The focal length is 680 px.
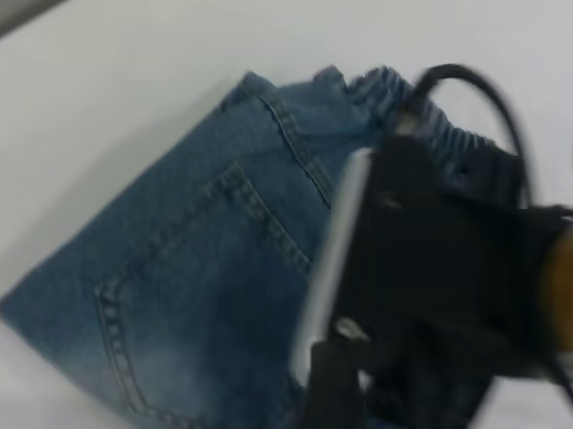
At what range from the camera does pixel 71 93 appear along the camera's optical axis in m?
0.416

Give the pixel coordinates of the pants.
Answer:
(195, 293)

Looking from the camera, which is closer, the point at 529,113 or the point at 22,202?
the point at 22,202

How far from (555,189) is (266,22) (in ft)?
0.787

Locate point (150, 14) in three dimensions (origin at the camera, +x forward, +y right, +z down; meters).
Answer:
(0.459, -0.091, -0.134)

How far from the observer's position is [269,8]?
0.493 metres

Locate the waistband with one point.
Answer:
(383, 90)

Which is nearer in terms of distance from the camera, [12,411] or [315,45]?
[12,411]

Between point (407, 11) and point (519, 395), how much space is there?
29.5 centimetres

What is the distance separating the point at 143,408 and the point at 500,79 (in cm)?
36.6

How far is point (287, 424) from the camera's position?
353mm

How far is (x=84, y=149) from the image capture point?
40.2 centimetres

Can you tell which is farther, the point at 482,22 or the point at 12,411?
the point at 482,22

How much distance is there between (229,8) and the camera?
0.482 meters

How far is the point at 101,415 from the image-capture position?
0.341 m

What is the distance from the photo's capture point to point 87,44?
1.425 ft

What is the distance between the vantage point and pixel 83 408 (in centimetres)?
34.0

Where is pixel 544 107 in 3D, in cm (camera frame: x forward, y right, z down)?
(53.1, 19.7, -8.1)

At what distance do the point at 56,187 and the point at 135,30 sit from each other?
128 mm
